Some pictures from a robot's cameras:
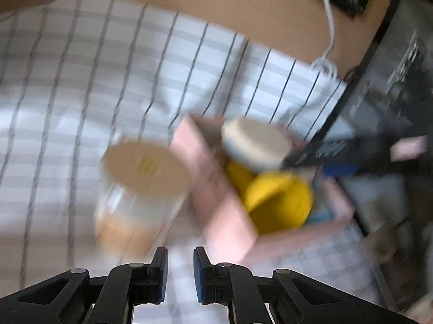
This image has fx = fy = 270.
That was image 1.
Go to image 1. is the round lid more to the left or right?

Left.

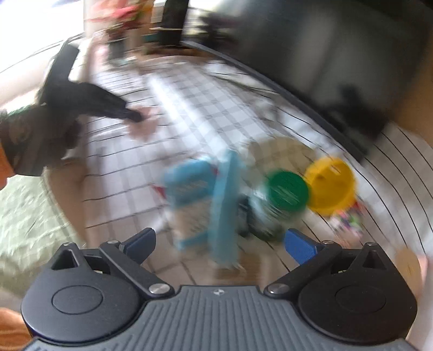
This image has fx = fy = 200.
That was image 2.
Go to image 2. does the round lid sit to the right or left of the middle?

Right.

